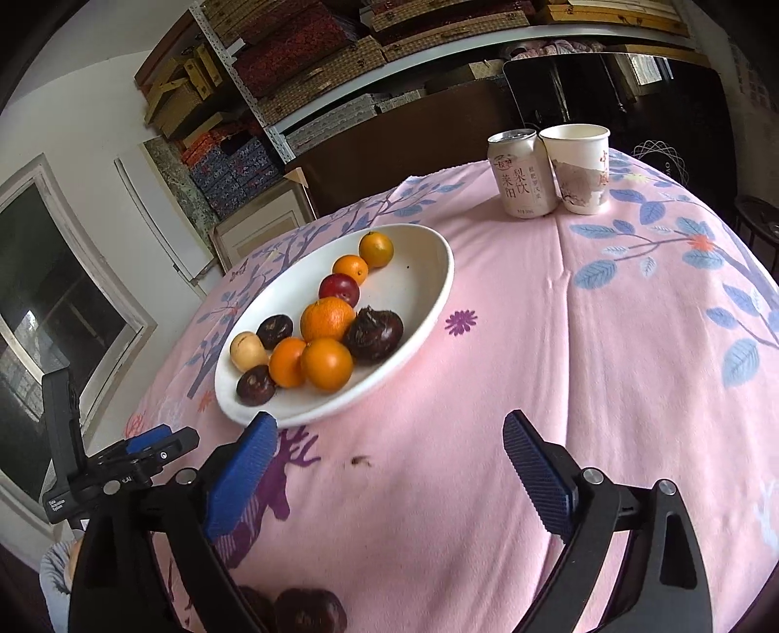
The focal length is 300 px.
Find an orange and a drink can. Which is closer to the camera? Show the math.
Orange: pixel (325, 361), depth ≈ 19.9 cm
Drink can: pixel (517, 157), depth ≈ 23.5 cm
Depths: 19.9 < 23.5
Answer: orange
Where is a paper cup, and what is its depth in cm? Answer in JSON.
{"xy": [577, 148], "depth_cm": 19.0}
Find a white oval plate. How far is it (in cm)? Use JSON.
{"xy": [412, 287], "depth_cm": 27.3}
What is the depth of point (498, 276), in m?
0.240
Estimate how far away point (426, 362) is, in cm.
21.1
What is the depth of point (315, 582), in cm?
12.6
